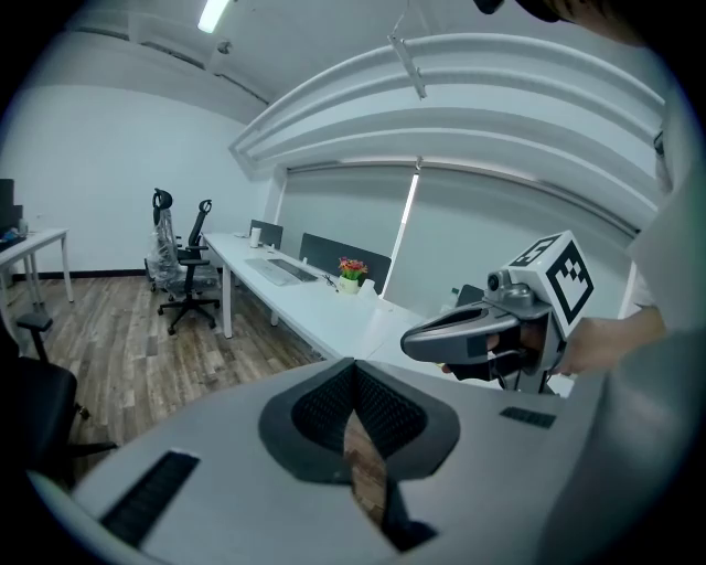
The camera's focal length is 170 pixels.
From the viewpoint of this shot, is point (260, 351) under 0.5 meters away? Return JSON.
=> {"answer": false}
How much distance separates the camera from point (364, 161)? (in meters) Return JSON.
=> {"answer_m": 1.318}
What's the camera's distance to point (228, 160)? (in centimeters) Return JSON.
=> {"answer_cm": 186.9}
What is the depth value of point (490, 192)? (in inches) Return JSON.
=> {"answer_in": 32.5}
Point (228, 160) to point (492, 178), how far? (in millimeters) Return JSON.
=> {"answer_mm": 3221}
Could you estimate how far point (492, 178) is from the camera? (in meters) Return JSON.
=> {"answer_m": 0.803}
